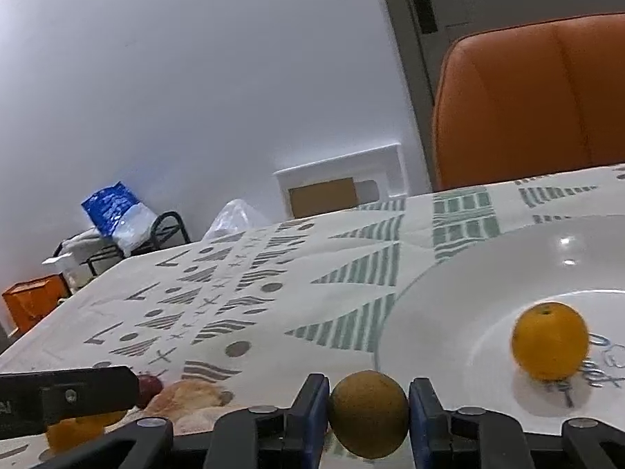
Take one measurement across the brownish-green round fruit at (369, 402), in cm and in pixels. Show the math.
Physical span ≈ 2.2 cm
Edges: (369, 370), (369, 459)
Span in pixels = 459 − 370 = 89 px
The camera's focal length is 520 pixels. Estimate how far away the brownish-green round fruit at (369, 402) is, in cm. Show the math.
Distance from the camera = focal length × physical span / span in pixels = 520 × 2.2 / 89 = 12.9 cm
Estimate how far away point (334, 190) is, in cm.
181.7
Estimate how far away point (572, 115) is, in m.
0.735
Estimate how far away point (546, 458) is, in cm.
8.5
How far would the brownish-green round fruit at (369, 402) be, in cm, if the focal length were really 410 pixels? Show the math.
Distance from the camera = focal length × physical span / span in pixels = 410 × 2.2 / 89 = 10.1 cm
